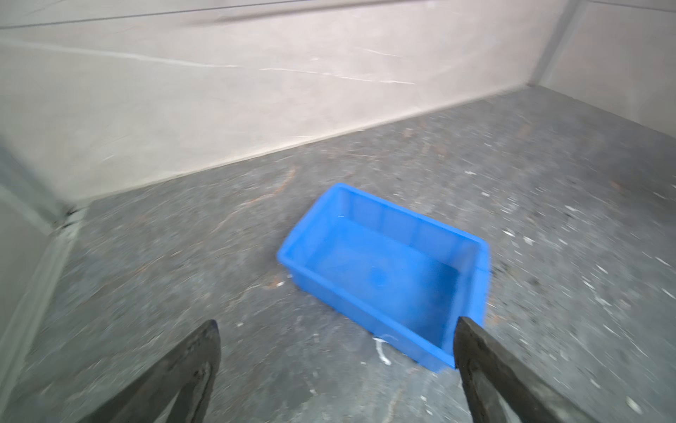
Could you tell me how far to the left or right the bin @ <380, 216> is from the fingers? 62 mm to the right, roughly.
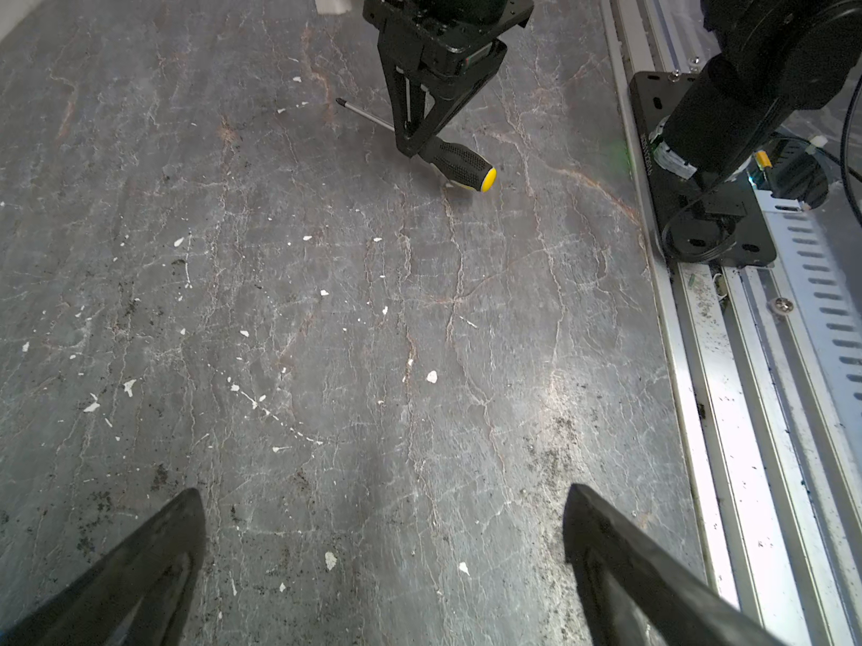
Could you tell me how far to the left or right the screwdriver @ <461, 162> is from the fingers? 62 mm to the right, roughly.
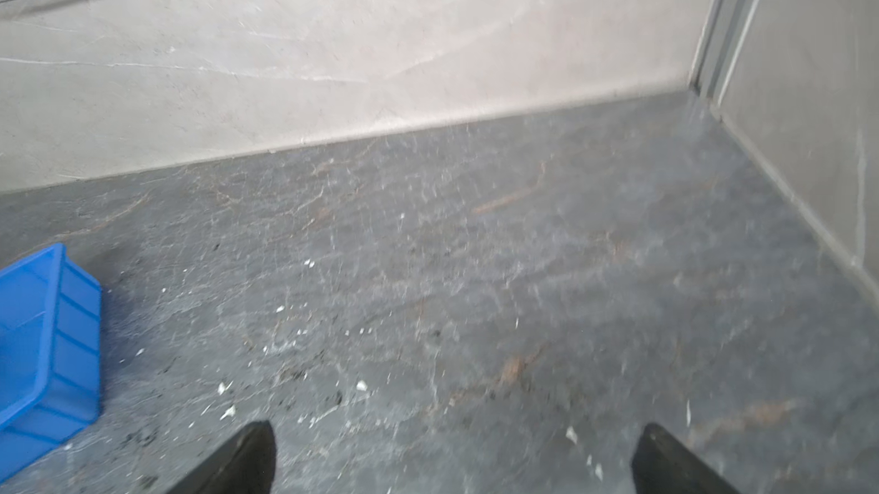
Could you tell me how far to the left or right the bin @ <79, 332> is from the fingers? 351 mm to the left, roughly.
